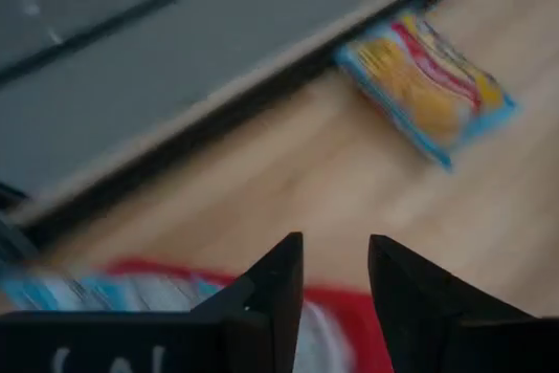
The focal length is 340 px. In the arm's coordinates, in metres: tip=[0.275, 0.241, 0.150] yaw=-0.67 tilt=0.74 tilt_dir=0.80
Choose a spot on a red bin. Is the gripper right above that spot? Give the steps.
Red bin: at (338, 325)
Spot straight below the gripper: (307, 296)
Offset right in the picture ≈ 0.022 m
Offset up in the picture ≈ -0.020 m
Picture right, in the arm's axes = (cos(yaw), sin(yaw)) = (cos(-0.67), sin(-0.67)) = (0.784, -0.621)
Picture up, in the arm's axes = (-sin(yaw), cos(yaw)) = (0.621, 0.784)
Move = offset right × picture right + offset up × picture up = 0.022 × (0.784, -0.621) + (-0.020) × (0.621, 0.784) = (0.005, -0.029) m
New position = tip + move = (0.275, 0.241) + (0.005, -0.029) = (0.280, 0.212) m
Length of the move = √(0.005² + (-0.029)²) = 0.029 m
Lined up (within 0.02 m)? 0.029 ≥ 0.02, so no
